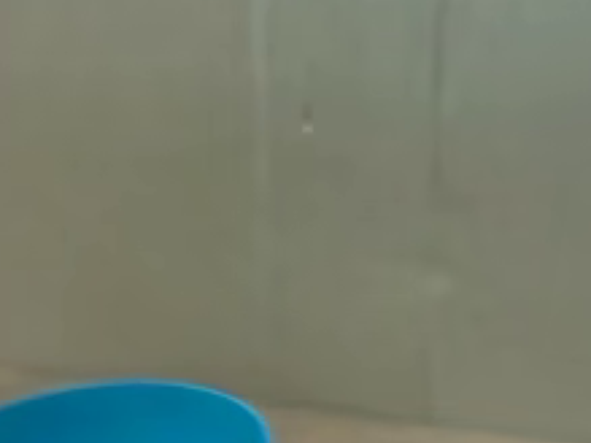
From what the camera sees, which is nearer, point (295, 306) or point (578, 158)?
point (578, 158)

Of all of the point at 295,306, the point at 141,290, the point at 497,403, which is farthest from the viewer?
the point at 141,290

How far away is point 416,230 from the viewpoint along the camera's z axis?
0.632 meters

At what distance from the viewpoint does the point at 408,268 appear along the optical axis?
63.9 centimetres

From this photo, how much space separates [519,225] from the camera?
60.2cm

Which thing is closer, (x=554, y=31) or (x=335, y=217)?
(x=554, y=31)

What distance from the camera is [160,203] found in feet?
2.338

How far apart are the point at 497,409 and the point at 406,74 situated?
249mm

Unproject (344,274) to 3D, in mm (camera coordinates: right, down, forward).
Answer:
(38, 40, 660)

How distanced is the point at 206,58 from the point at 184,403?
11.91 inches

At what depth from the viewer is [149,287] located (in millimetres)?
731

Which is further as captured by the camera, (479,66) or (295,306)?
(295,306)

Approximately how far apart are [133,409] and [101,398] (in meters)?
0.018

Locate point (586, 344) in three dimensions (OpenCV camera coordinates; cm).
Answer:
(20.4, 8.6, 59.7)

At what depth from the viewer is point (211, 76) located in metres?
0.675

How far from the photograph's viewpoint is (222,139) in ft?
2.234

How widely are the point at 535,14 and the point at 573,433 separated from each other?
0.291m

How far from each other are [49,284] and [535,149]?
42.8 cm

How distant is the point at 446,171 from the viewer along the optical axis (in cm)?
61.6

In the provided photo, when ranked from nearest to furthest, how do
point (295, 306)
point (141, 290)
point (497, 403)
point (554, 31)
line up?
point (554, 31), point (497, 403), point (295, 306), point (141, 290)

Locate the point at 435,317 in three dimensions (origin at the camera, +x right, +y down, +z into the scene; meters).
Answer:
(0.104, 0.071, 0.638)

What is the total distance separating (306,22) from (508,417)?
319 millimetres

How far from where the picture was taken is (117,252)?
2.419 ft
